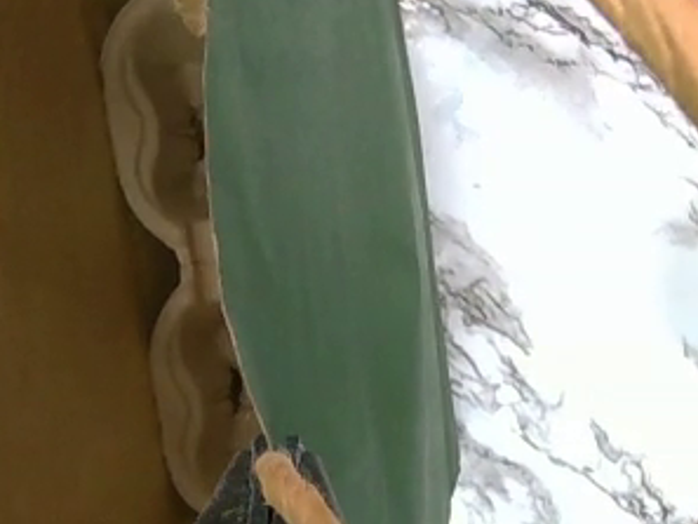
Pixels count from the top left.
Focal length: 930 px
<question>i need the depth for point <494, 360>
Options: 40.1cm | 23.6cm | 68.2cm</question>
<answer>40.1cm</answer>
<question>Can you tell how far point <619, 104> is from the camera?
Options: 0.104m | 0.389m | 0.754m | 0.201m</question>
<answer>0.389m</answer>
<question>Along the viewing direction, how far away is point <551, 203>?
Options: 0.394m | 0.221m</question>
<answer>0.394m</answer>
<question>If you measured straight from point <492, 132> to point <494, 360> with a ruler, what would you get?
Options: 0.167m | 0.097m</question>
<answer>0.097m</answer>
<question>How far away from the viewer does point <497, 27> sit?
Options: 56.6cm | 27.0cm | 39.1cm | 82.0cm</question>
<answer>39.1cm</answer>
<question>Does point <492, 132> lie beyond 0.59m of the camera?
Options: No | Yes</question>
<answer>No</answer>
